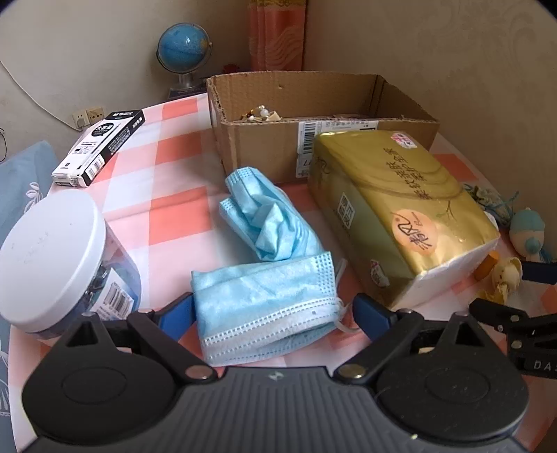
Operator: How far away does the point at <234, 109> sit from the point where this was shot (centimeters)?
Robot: About 28.7cm.
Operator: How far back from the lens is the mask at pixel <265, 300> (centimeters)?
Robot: About 12.9cm.
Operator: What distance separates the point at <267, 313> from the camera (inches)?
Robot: About 4.9in.
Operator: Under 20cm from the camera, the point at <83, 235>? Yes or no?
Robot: Yes.
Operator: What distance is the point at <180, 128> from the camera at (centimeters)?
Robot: About 30.7cm.
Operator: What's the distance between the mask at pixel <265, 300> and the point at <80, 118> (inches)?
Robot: About 52.8in.
